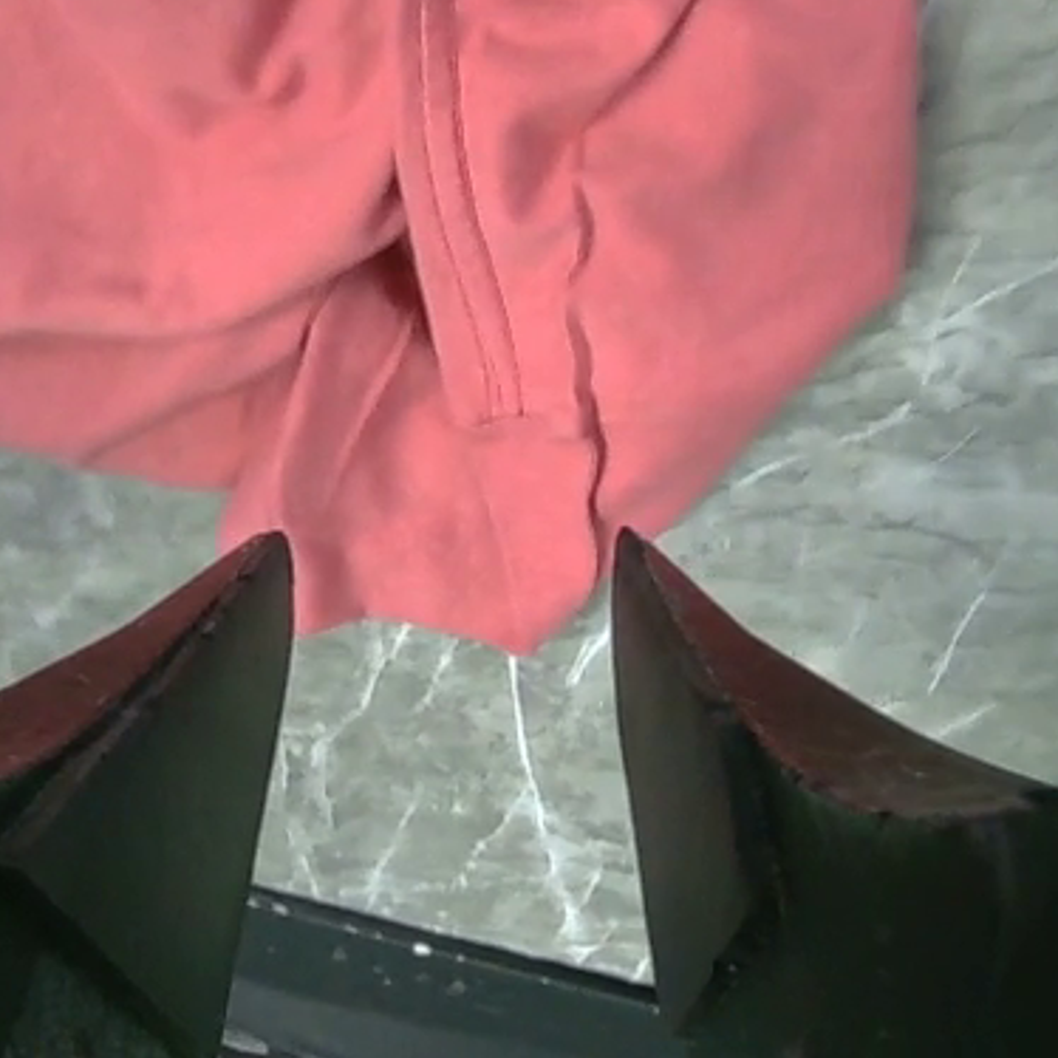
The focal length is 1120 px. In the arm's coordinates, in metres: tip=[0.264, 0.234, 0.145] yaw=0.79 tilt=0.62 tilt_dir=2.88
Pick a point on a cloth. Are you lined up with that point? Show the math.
Cloth: at (380, 145)
Spot straight below the gripper: (627, 358)
Error right in the picture ≈ -0.054 m
Error up in the picture ≈ 0.044 m
Picture right, in the arm's axes = (cos(yaw), sin(yaw)) = (cos(0.79), sin(0.79)) = (0.704, 0.710)
Picture up, in the arm's axes = (-sin(yaw), cos(yaw)) = (-0.710, 0.704)
Move = error right × picture right + error up × picture up = -0.054 × (0.704, 0.710) + 0.044 × (-0.710, 0.704) = (-0.069, -0.007) m
Goal = tip + move = (0.264, 0.234) + (-0.069, -0.007) = (0.195, 0.227) m
Distance to move = √((-0.069)² + (-0.007)²) = 0.069 m
Lined up (within 0.02 m)? 0.069 ≥ 0.02, so no
